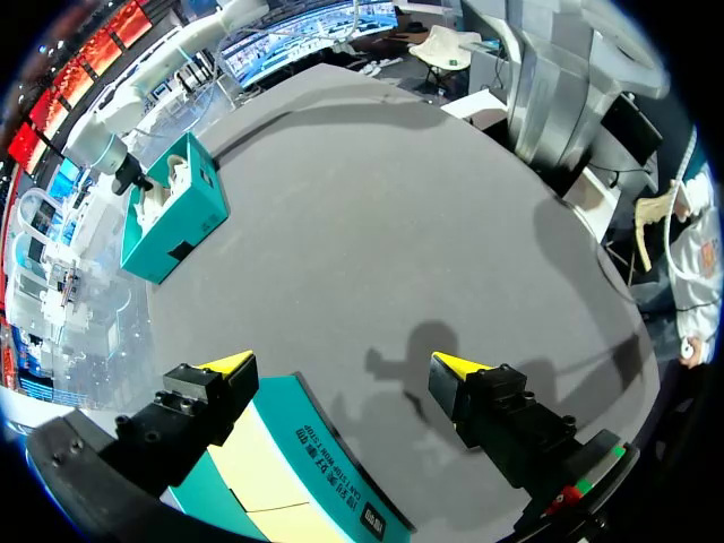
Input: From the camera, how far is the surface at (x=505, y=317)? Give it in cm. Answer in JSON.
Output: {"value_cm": 31.2}
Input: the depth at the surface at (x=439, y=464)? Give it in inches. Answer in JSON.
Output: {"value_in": 10.1}
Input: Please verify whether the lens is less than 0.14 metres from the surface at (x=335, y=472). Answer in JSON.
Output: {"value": false}
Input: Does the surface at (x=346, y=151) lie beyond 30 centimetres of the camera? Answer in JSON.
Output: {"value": true}
